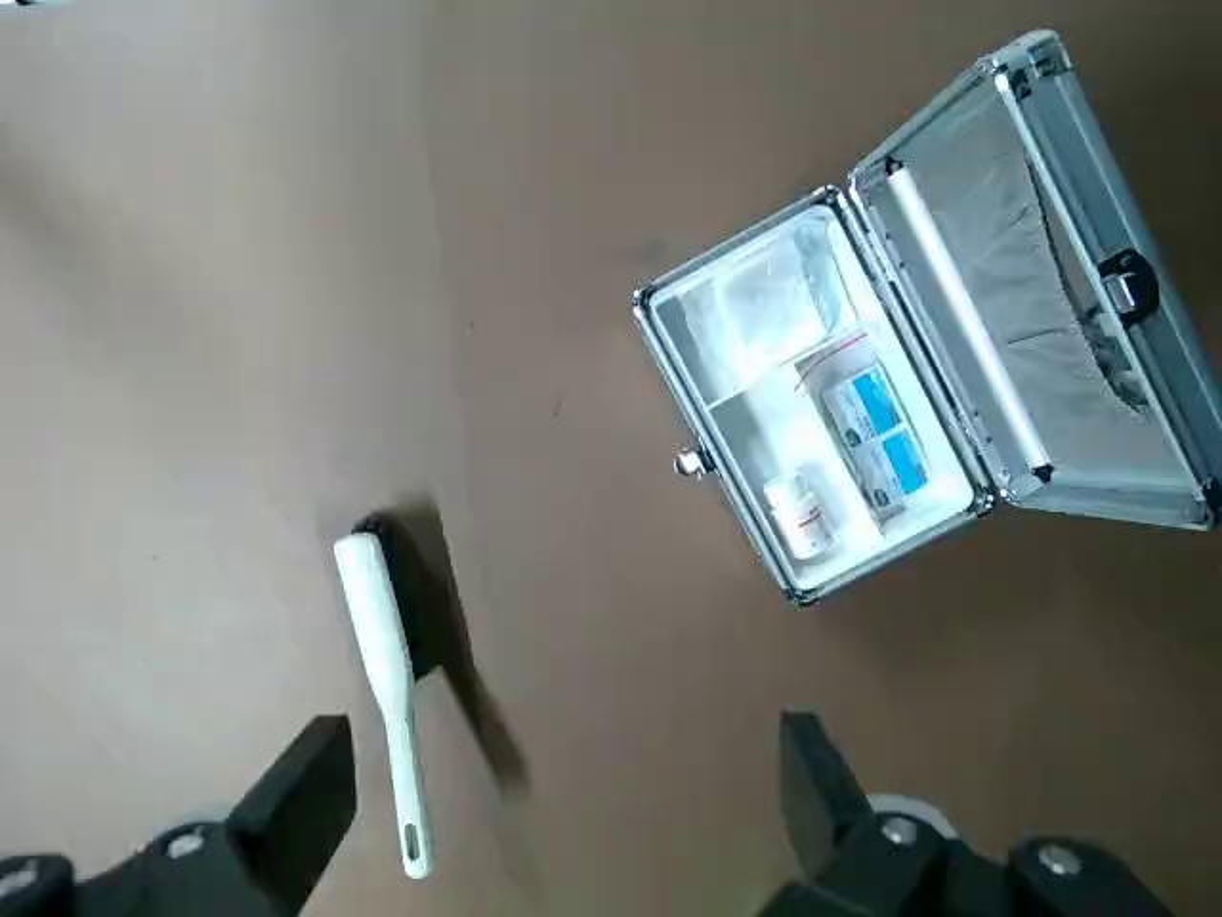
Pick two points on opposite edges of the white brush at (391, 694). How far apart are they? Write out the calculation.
True span ≈ 27.8 cm
Opposite edges: (356, 533), (431, 873)
Span in the image = √((431 − 356)² + (873 − 533)²) = 348 px
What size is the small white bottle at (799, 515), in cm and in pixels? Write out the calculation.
True span ≈ 6.1 cm
Opposite edges: (783, 477), (816, 556)
Span in the image = √((816 − 783)² + (556 − 477)²) = 86 px
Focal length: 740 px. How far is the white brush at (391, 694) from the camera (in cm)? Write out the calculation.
Distance from the camera = focal length × true span ÷ span in the image = 740 × 27.8 ÷ 348 = 59.1 cm
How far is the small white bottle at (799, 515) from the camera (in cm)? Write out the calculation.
Distance from the camera = focal length × true span ÷ span in the image = 740 × 6.1 ÷ 86 = 52.5 cm
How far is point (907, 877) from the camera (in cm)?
8.7
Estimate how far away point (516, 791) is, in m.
0.66
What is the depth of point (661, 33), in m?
0.59
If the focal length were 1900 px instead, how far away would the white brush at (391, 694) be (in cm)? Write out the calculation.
Distance from the camera = focal length × true span ÷ span in the image = 1900 × 27.8 ÷ 348 = 151.8 cm
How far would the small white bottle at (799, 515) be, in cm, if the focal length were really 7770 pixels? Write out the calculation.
Distance from the camera = focal length × true span ÷ span in the image = 7770 × 6.1 ÷ 86 = 551.1 cm
